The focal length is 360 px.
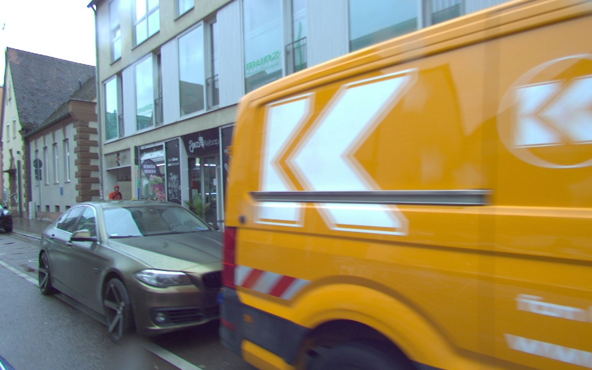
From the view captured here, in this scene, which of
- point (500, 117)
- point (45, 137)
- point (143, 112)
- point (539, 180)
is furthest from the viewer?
point (45, 137)

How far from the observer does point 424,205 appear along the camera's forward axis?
5.11ft

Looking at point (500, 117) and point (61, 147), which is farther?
point (61, 147)

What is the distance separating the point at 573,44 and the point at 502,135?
1.30 ft

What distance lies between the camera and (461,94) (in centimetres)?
160

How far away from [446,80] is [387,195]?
0.59 meters

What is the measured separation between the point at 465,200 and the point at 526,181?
23cm

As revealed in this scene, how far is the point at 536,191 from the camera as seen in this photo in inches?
54.5

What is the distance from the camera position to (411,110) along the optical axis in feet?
5.46

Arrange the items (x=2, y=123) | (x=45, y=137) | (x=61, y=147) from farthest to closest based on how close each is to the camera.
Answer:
1. (x=2, y=123)
2. (x=45, y=137)
3. (x=61, y=147)

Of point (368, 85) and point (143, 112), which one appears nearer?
point (368, 85)

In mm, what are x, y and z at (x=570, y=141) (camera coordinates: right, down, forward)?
(1013, -157, 1354)

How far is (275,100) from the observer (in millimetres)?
2461

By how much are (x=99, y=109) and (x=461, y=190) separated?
68.6 ft

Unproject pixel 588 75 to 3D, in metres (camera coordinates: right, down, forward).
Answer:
(1.06, -0.39, 1.34)

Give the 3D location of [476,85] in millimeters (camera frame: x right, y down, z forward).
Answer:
(772, -414, 1571)

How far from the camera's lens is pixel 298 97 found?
7.00 ft

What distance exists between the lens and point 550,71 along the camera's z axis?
142 cm

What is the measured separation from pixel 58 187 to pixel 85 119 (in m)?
5.00

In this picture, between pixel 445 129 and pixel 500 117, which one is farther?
pixel 445 129

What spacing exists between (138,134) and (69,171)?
365 inches

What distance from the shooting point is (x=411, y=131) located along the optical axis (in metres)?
1.64

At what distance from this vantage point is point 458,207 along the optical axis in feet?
4.83
